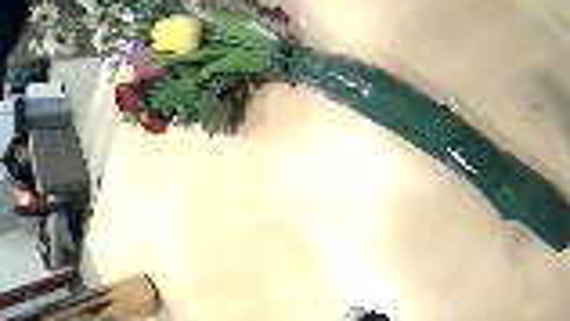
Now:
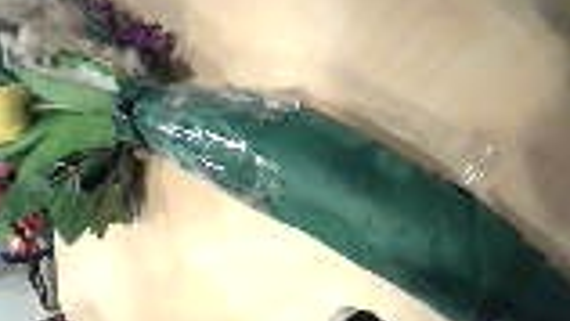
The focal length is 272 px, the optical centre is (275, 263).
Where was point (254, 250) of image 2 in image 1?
[330, 150]
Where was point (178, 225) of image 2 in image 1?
[272, 138]
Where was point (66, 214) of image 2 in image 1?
[205, 111]
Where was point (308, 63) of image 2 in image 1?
[377, 52]
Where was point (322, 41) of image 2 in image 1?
[386, 42]
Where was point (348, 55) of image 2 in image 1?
[398, 52]
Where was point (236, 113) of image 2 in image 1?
[352, 66]
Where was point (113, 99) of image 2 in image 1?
[276, 45]
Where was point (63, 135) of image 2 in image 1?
[237, 56]
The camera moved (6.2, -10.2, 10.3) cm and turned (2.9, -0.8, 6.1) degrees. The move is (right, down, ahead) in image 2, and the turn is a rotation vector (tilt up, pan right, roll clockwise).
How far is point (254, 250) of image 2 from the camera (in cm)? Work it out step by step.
Match in image 1: (330, 150)
Lens distortion: too large to triangulate
Depth by eye ≈ 17.3 cm
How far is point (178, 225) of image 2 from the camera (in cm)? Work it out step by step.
Match in image 1: (272, 138)
Lens distortion: too large to triangulate
Depth by eye ≈ 21.4 cm
